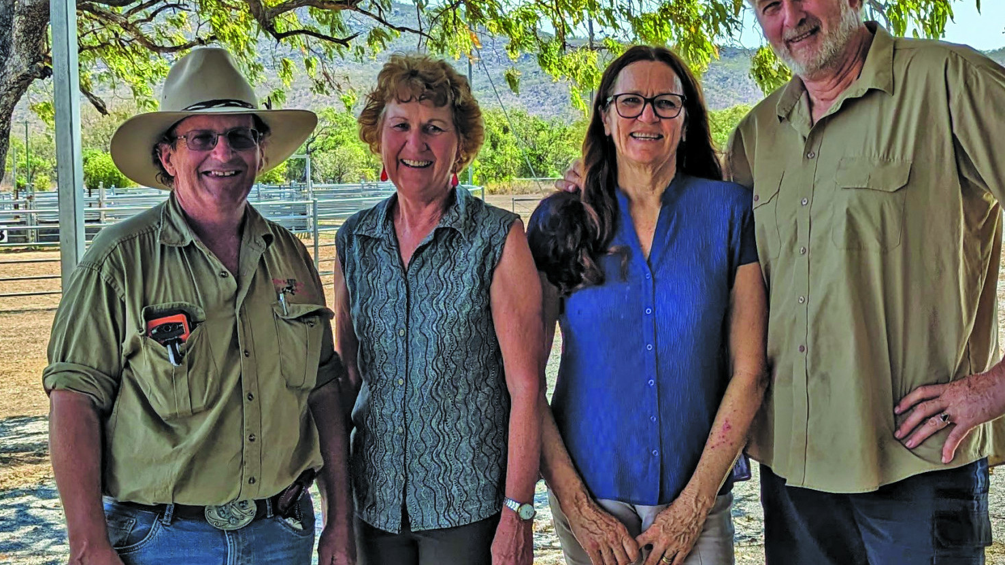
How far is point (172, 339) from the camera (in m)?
1.845
